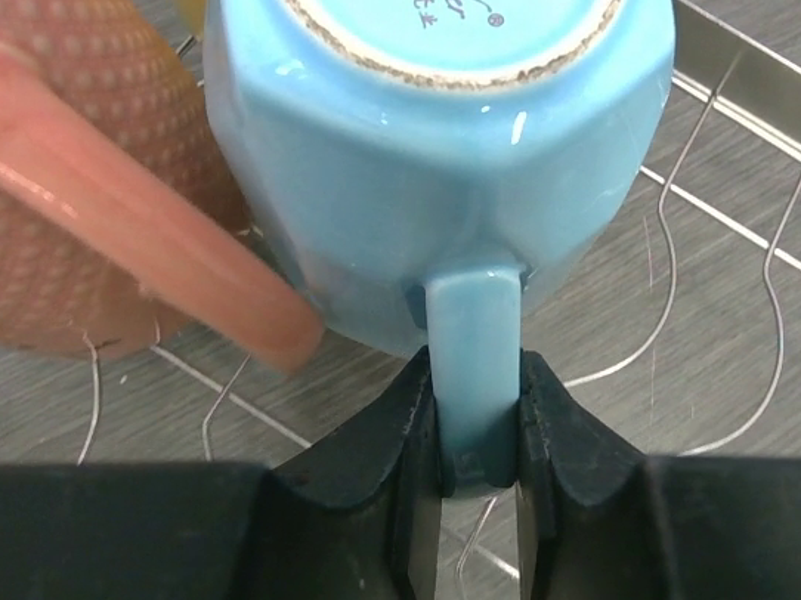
- Horizontal direction for moving the light blue cup at (438, 61) to the pink mug at (55, 213)? (left/right)
- left
- To get to the light blue cup at (438, 61), what vertical direction in the photo does the pink mug at (55, 213) need to move in?
- up
